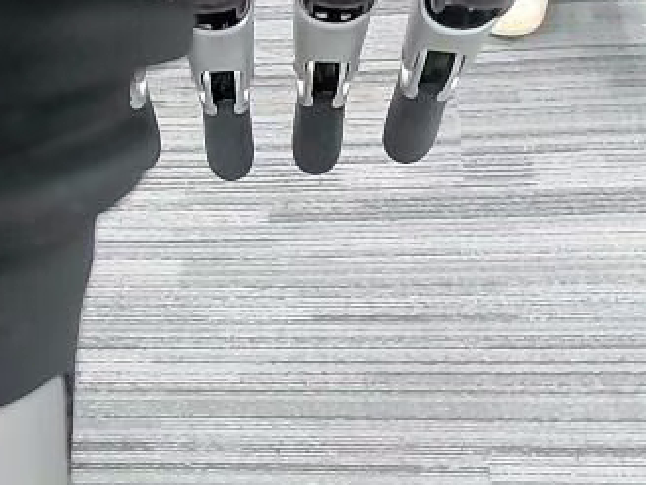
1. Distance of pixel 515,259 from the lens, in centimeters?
It's roughly 63.3cm from the lens.
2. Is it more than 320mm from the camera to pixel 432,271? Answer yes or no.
yes
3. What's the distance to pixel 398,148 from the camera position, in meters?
0.196m.
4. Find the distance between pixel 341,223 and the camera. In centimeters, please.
About 63.4cm.
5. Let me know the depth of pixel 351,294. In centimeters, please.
It's 60.0cm away.
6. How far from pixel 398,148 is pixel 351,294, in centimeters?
I get 41.1cm.
